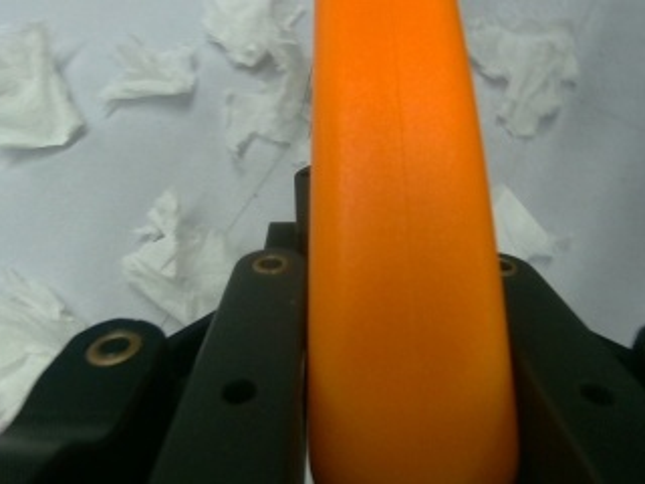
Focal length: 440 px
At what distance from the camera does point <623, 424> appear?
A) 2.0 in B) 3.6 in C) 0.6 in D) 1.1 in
A
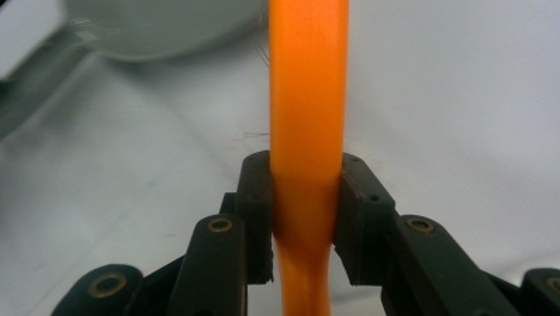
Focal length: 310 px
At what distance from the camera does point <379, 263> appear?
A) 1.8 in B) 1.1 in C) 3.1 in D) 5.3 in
C
